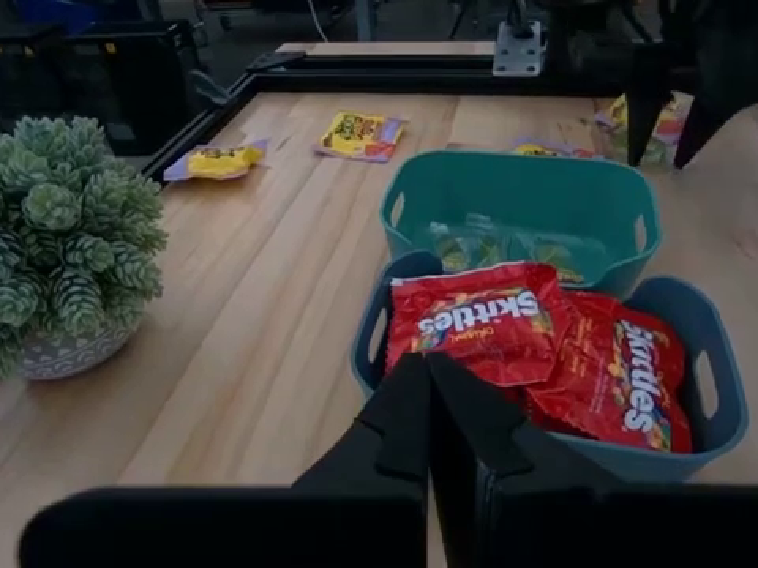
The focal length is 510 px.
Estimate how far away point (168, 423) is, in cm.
27.6
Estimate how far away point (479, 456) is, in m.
0.065
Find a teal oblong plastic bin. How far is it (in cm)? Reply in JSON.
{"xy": [575, 199], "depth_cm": 34.3}
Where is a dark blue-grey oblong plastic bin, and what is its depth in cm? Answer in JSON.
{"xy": [667, 297], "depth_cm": 24.6}
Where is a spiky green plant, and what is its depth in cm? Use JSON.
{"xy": [13, 239], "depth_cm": 23.0}
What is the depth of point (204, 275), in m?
0.368
